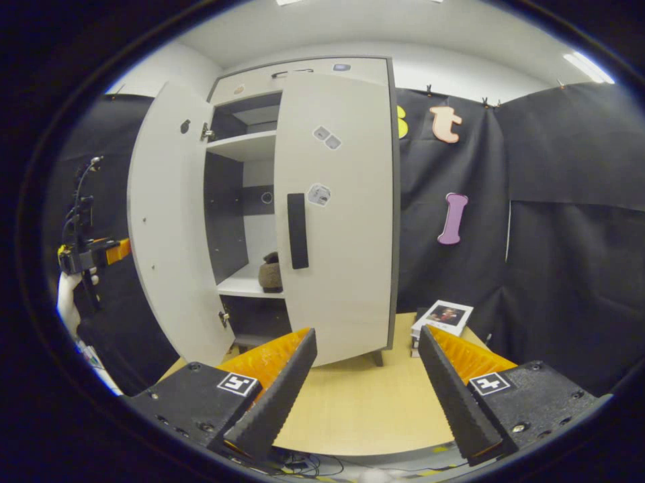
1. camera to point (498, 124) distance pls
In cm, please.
Approx. 76.4 centimeters
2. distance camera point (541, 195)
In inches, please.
Approx. 23.0 inches
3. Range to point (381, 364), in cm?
Approx. 55.5 centimeters
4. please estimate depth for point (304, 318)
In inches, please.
Approx. 18.6 inches
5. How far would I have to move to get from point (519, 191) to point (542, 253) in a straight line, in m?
Approx. 0.404 meters
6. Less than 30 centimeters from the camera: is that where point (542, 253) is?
Nope
